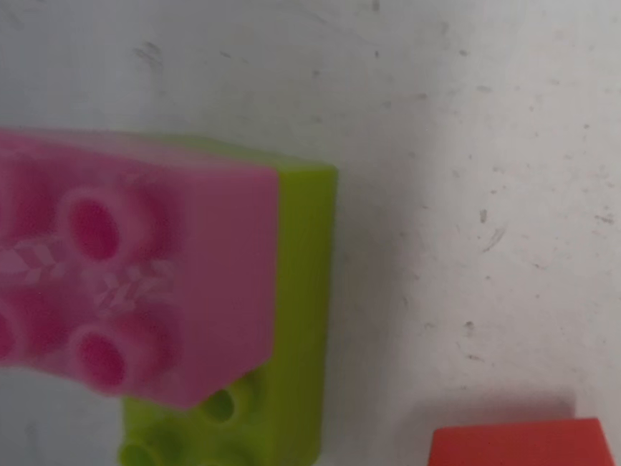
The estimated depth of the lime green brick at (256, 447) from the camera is 9.7 centimetres.
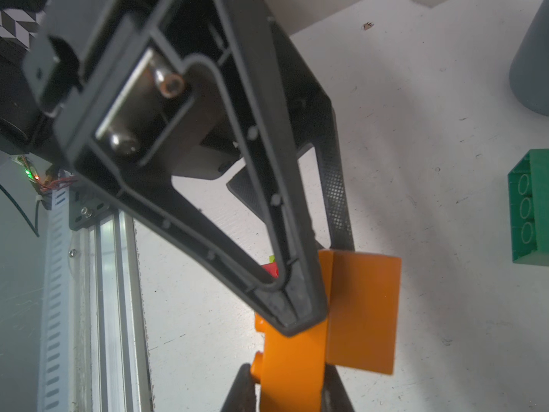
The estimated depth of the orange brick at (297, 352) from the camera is 7.4 centimetres.
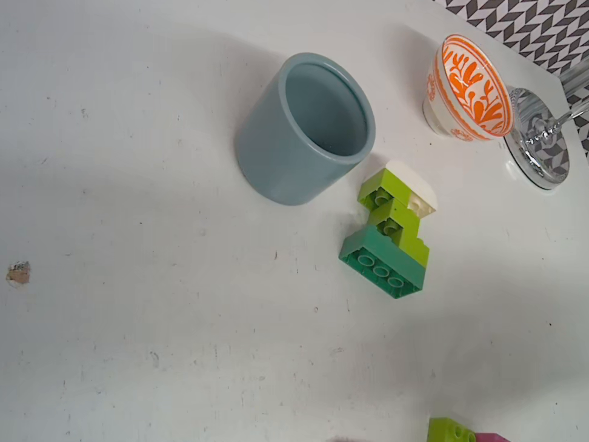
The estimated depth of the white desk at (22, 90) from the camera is 24.8 centimetres.
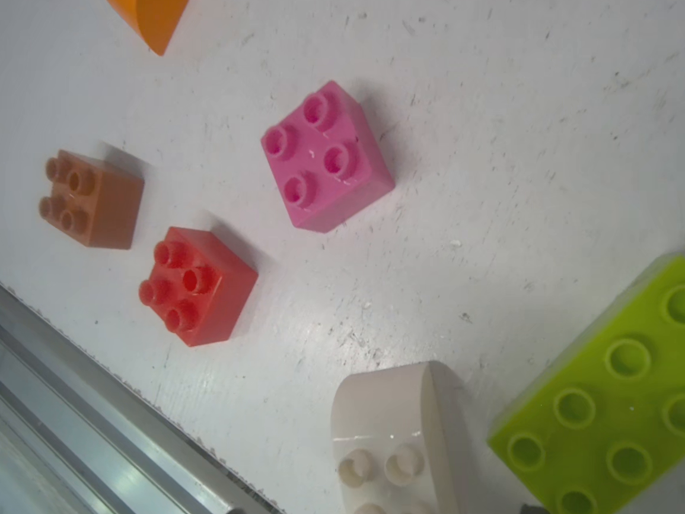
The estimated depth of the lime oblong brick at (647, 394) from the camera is 8.5 centimetres.
